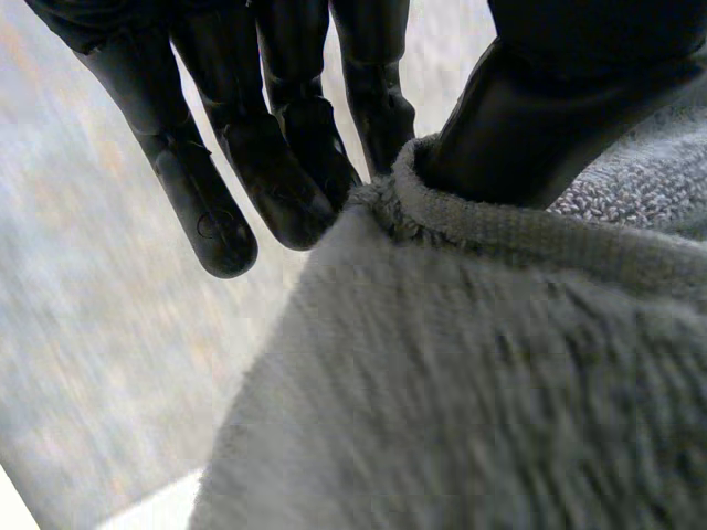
Which is at a greater distance from the camera, pixel column 40, row 258 or pixel column 455, row 42?
Answer:
pixel column 455, row 42
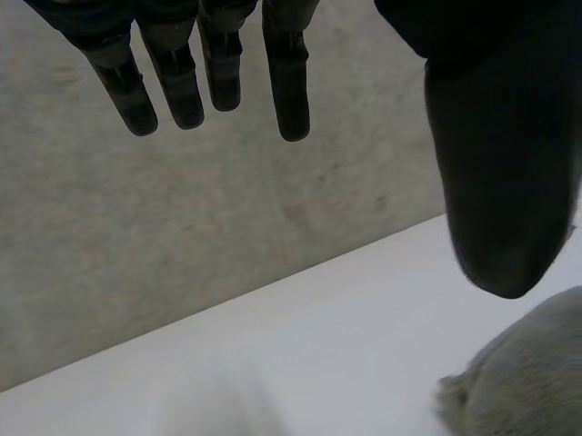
Which is at a greater distance from the camera, pixel column 381, row 330 or pixel column 215, row 204?
Answer:
pixel column 215, row 204
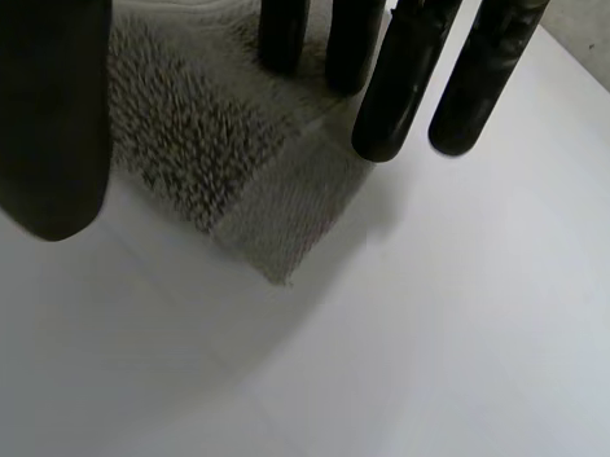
Which is at a greater distance from the camera, pixel column 596, row 378 or pixel column 602, row 153?
Answer:
pixel column 602, row 153
